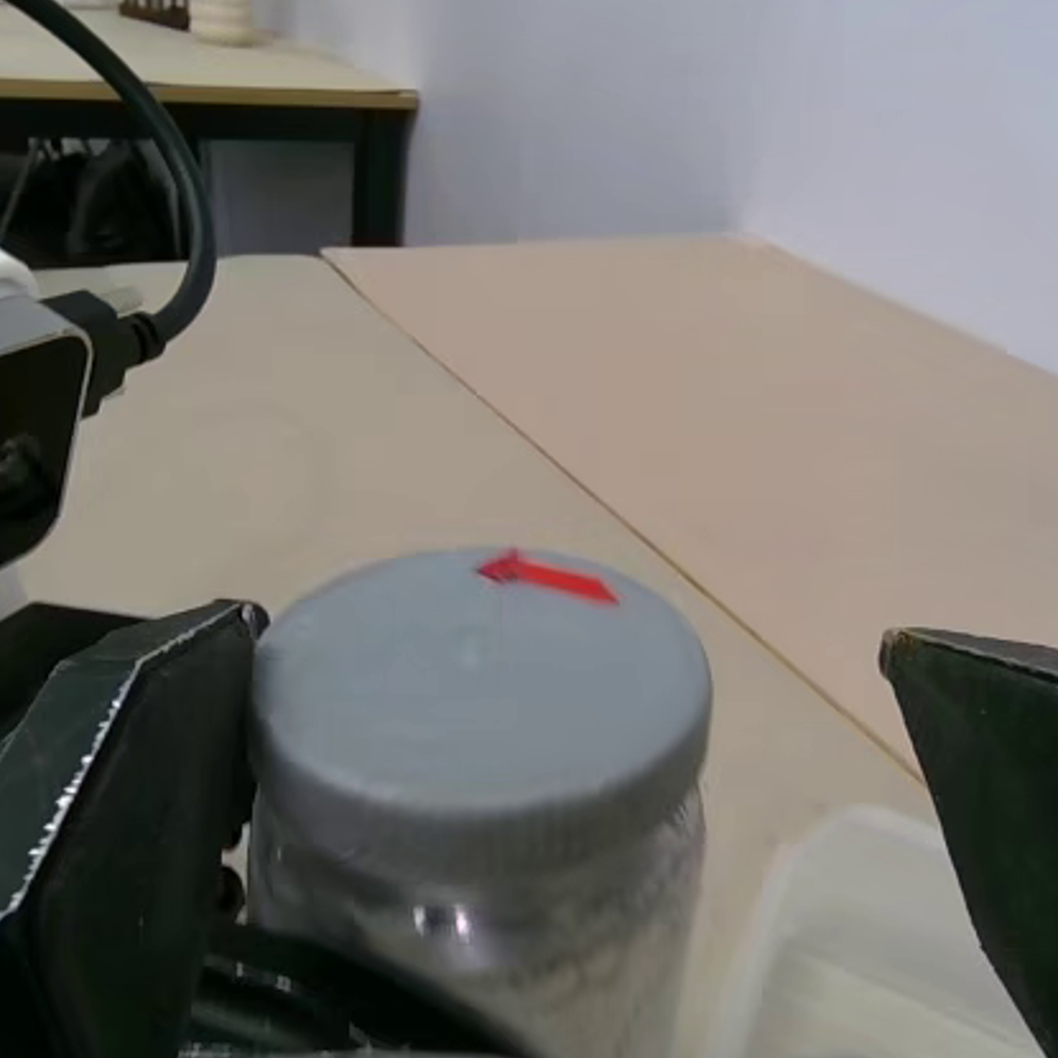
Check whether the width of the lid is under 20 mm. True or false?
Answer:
false
